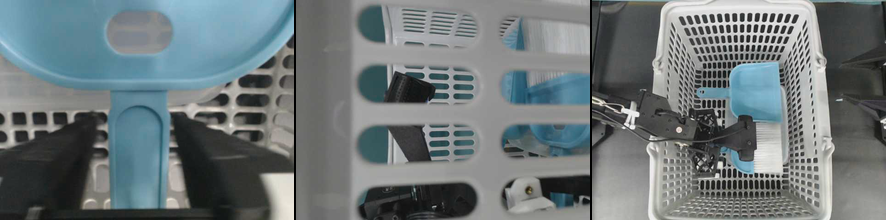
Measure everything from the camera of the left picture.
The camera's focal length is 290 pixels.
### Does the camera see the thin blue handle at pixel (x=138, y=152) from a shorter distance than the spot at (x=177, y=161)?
yes

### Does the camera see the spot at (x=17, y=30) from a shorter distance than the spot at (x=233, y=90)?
yes

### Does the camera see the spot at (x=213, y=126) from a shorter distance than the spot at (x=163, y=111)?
no

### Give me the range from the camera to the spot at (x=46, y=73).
I'd estimate 4.2 inches.

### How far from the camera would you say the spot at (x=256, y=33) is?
Roughly 4.1 inches from the viewpoint.

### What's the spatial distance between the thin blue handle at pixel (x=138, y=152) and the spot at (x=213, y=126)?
roughly 4.1 inches

